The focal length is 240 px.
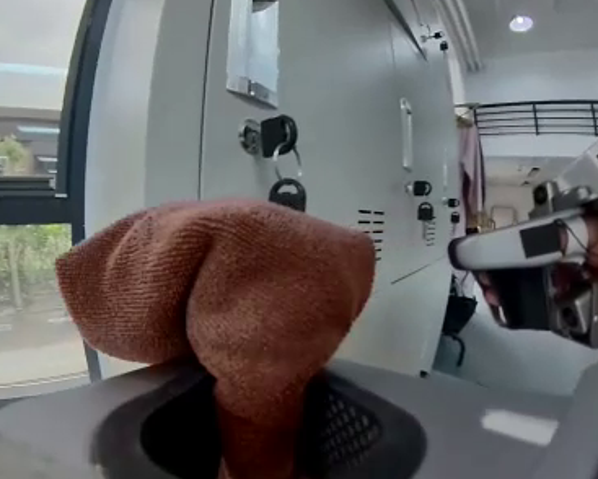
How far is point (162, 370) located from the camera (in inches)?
2.65

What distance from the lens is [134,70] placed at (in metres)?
0.096

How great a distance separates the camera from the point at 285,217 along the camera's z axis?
7.3cm

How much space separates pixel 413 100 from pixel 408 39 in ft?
0.415

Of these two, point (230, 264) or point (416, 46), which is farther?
point (416, 46)

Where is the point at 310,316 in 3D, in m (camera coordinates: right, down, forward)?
(0.004, 0.022, 0.068)

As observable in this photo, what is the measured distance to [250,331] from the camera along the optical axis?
6.4cm

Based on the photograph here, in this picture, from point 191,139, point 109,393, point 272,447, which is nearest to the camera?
point 109,393

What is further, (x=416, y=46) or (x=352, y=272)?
(x=416, y=46)

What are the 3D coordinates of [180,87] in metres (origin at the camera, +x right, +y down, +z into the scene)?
(-0.059, -0.080, 0.104)

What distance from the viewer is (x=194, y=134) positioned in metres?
0.115

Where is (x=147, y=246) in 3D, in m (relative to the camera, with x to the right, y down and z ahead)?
(-0.045, 0.003, 0.064)

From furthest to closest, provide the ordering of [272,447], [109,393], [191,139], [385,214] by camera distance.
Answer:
[385,214] > [191,139] > [272,447] > [109,393]

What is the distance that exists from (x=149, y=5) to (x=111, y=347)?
172 millimetres

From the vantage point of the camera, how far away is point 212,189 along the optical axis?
12.8 centimetres

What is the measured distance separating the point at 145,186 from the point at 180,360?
0.265 feet

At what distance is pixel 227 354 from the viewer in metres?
0.064

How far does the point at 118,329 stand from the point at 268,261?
2.16 inches

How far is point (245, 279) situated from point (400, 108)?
358mm

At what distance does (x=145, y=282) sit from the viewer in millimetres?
63

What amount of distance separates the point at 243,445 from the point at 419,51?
628 mm

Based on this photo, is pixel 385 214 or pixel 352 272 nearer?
pixel 352 272

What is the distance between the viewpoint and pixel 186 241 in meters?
0.063
